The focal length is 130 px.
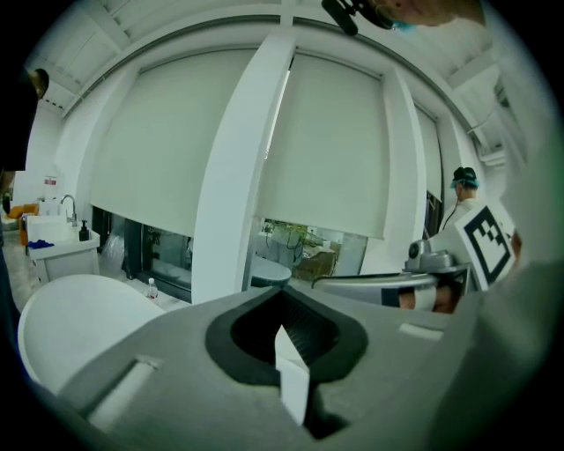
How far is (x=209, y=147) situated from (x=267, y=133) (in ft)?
1.098

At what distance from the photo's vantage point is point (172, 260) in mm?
906

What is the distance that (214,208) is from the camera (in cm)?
50.7

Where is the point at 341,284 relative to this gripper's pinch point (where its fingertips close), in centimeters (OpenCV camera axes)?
(4.5, 0.0, -0.3)

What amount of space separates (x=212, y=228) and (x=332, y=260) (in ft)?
2.737

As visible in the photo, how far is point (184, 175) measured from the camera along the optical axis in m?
0.627

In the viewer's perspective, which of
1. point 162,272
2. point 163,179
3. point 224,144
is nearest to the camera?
point 224,144

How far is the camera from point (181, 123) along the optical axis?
24.14 inches

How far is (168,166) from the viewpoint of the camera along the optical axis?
62.1cm

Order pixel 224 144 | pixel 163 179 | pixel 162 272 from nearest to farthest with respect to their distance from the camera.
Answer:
pixel 224 144
pixel 163 179
pixel 162 272

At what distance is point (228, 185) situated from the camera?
1.660 ft

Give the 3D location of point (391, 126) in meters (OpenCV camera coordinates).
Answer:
(0.774, -0.692, 0.654)

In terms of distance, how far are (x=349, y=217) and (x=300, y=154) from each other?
0.438 metres

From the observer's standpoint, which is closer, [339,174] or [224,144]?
[224,144]

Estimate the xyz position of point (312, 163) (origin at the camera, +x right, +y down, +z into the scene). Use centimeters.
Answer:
(16.4, -32.9, 67.7)

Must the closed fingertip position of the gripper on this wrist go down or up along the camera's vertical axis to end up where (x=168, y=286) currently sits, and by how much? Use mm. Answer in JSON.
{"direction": "down", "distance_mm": 442}

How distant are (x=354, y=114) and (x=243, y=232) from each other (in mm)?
1018

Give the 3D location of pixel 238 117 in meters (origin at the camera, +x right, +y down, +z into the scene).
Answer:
(-0.199, -0.484, 0.494)

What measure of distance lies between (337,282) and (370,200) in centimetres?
77.2

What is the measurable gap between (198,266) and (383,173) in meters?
1.141

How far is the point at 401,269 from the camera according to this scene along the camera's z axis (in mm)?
554

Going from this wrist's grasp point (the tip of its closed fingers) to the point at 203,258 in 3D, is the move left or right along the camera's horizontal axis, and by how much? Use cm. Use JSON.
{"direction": "left", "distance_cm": 34.6}

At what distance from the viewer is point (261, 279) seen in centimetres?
93.9

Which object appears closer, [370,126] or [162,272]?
[370,126]

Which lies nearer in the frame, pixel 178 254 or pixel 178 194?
pixel 178 194

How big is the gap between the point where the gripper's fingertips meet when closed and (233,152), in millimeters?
567

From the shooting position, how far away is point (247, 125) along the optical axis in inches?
19.62
